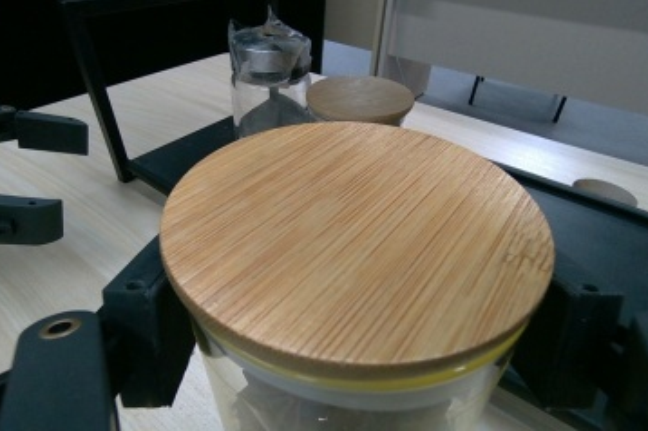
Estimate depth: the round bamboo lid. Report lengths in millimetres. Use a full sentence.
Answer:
The camera sees the round bamboo lid at a depth of 56 mm.
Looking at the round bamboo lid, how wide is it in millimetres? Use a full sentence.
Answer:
The span of the round bamboo lid from edge to edge is 55 mm.
